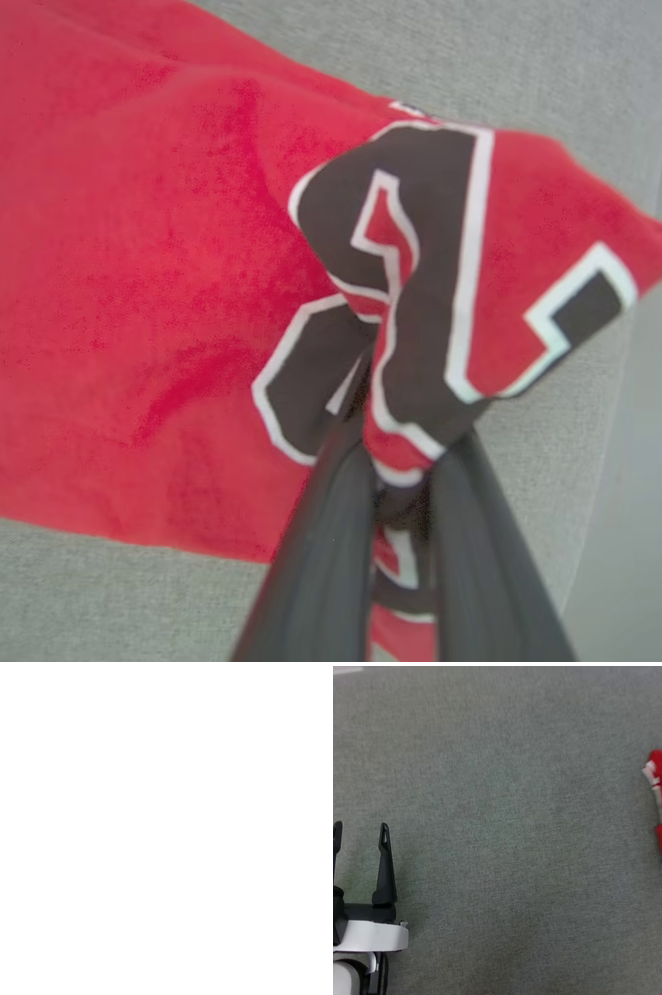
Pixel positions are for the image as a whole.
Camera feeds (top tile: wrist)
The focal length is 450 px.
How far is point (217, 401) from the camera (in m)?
0.162
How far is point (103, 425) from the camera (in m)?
0.155
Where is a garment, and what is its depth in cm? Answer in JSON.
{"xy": [41, 277], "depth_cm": 14.7}
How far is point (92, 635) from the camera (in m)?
0.164
